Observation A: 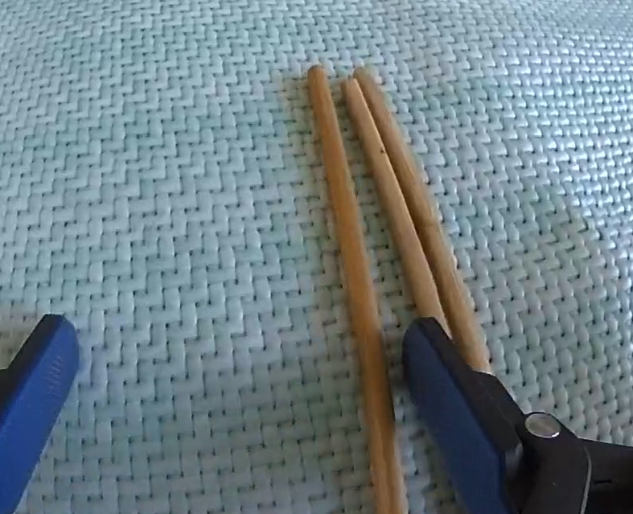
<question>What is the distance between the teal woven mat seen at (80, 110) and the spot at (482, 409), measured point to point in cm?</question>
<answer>14.6</answer>
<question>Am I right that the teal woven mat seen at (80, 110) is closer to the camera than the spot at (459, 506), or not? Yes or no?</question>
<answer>no</answer>
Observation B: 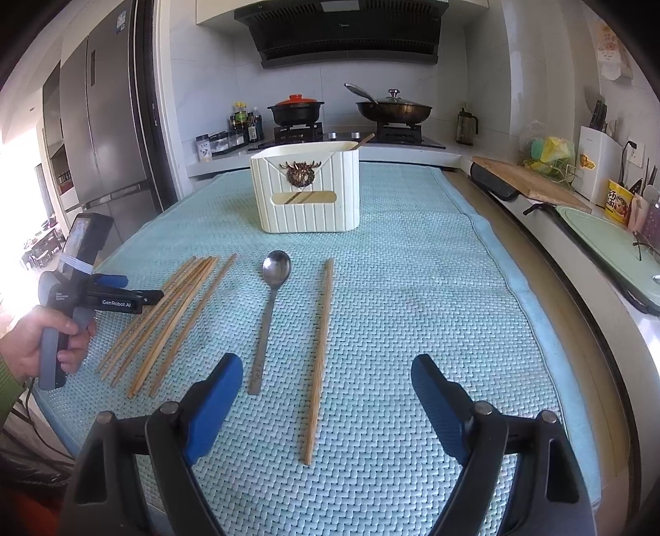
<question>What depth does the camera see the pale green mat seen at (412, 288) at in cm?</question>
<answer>27.3</answer>
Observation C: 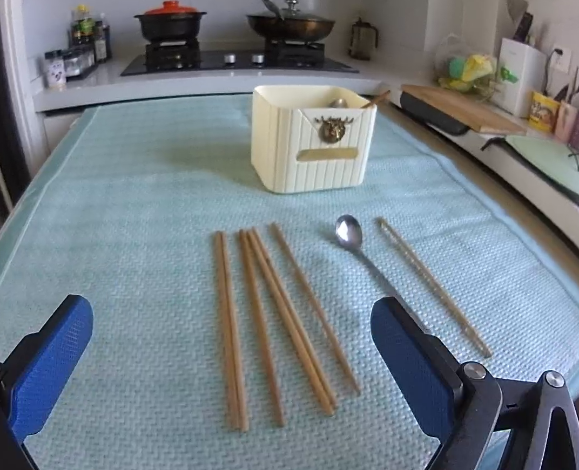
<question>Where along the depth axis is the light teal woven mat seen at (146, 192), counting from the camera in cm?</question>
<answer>44.2</answer>
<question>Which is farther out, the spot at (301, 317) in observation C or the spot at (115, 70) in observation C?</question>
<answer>spot at (115, 70) in observation C</answer>
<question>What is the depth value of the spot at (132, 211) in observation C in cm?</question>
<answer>40.3</answer>
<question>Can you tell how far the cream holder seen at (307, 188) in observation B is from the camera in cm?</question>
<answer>34.5</answer>
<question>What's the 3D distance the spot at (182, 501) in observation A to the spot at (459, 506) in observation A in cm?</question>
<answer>6.7</answer>
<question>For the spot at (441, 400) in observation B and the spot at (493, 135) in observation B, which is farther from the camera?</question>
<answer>spot at (493, 135) in observation B</answer>
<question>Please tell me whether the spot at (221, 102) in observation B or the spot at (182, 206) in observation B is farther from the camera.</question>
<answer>spot at (221, 102) in observation B</answer>
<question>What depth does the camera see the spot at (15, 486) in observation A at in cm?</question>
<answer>7.2</answer>
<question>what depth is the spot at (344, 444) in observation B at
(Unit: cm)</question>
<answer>15.0</answer>
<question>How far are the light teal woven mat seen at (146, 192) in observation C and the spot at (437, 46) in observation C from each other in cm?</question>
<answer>111.3</answer>
